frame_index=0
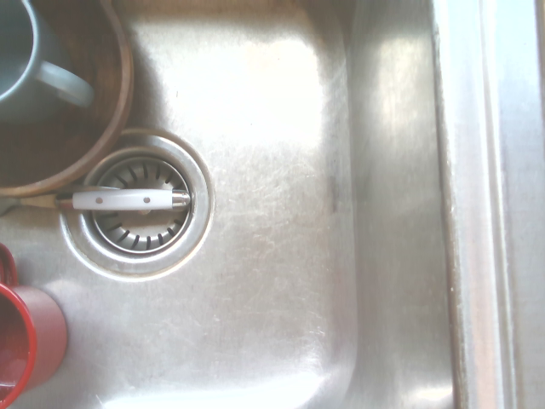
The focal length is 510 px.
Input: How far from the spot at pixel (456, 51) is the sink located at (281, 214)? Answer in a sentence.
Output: The vector from the sink located at (281, 214) to the spot at pixel (456, 51) has a length of 215 mm.
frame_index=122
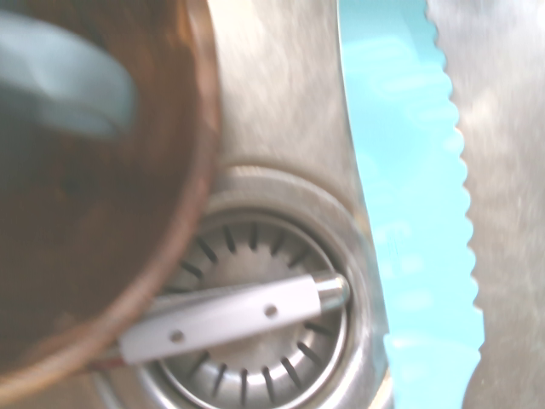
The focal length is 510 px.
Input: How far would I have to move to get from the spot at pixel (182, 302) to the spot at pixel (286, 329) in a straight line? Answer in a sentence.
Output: The distance of the spot at pixel (182, 302) from the spot at pixel (286, 329) is about 48 mm.
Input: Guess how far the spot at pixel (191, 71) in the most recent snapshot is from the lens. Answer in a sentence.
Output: From the look of it, the spot at pixel (191, 71) in the most recent snapshot is 153 mm from the camera.
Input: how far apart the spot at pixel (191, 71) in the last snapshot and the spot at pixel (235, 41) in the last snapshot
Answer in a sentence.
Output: The 3D distance between the spot at pixel (191, 71) in the last snapshot and the spot at pixel (235, 41) in the last snapshot comes to 63 mm.
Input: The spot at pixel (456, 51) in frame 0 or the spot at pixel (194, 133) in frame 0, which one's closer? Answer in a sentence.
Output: Of the spot at pixel (194, 133) in frame 0 and the spot at pixel (456, 51) in frame 0, the lower depth value goes to the spot at pixel (456, 51) in frame 0.
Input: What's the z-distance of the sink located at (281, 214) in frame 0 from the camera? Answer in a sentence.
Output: From the lens, the sink located at (281, 214) in frame 0 is about 398 mm away.
